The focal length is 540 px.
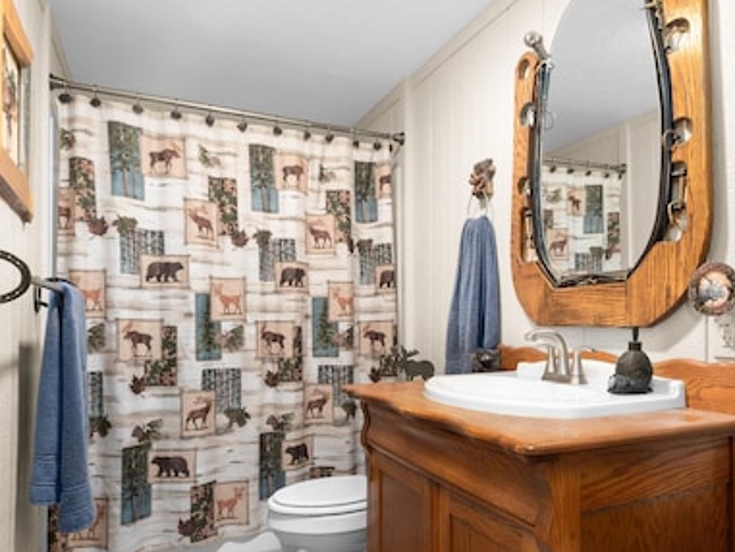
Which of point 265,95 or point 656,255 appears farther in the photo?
point 265,95

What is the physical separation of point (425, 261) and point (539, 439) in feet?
5.86

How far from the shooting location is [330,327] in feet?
9.04

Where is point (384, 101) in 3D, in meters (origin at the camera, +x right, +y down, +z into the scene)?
(0.12, -0.96, 3.14)

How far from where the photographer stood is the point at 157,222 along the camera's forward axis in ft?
8.26

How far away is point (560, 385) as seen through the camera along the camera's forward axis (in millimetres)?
1527

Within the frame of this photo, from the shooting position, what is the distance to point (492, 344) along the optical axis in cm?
198

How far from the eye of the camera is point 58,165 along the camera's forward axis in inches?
94.9

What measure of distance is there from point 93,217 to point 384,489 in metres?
1.68

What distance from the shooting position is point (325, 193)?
2833mm

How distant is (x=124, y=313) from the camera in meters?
2.41

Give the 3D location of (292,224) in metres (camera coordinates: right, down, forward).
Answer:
(-0.35, -0.24, 2.74)

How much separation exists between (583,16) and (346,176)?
1.42m

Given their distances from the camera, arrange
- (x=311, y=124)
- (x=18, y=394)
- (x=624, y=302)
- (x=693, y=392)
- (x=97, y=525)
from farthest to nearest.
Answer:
(x=311, y=124) > (x=97, y=525) > (x=18, y=394) > (x=624, y=302) > (x=693, y=392)

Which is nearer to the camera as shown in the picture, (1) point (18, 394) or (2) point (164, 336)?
(1) point (18, 394)

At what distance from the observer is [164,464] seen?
242cm

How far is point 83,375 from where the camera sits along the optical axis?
181cm

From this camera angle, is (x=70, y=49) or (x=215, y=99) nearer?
(x=70, y=49)

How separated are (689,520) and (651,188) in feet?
2.75

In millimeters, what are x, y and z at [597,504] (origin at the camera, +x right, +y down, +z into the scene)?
(417, 415, 915)

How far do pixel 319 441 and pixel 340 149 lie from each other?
4.81ft

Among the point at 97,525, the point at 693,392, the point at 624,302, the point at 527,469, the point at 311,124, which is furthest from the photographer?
the point at 311,124

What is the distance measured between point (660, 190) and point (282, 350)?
6.01 ft
